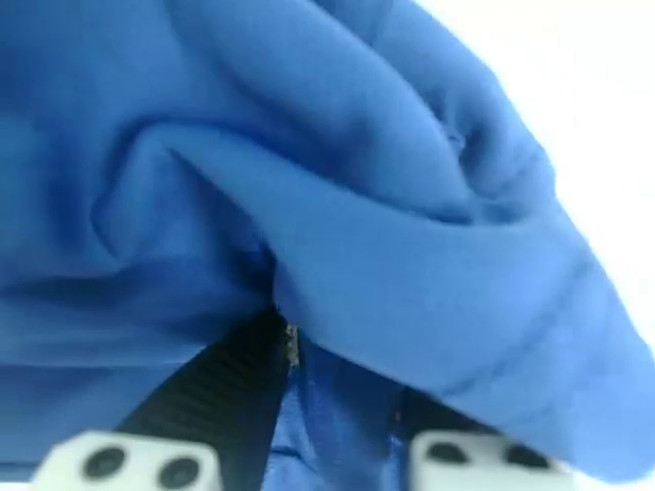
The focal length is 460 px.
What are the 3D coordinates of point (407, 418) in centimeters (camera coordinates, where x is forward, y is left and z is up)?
(8.4, -1.3, -3.2)

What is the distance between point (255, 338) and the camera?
4.29 inches

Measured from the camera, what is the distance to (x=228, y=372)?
0.319 ft

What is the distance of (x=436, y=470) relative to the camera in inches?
2.84

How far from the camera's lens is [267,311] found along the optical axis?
0.389 feet

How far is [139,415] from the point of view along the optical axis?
0.084 m

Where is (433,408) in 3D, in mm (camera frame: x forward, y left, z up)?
(87, -18, -31)

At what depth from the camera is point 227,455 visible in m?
0.078

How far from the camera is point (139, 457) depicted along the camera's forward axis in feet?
0.236

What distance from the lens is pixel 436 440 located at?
78mm

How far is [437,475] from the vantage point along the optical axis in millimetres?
71

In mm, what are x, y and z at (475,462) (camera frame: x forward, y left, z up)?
(74, -22, -35)
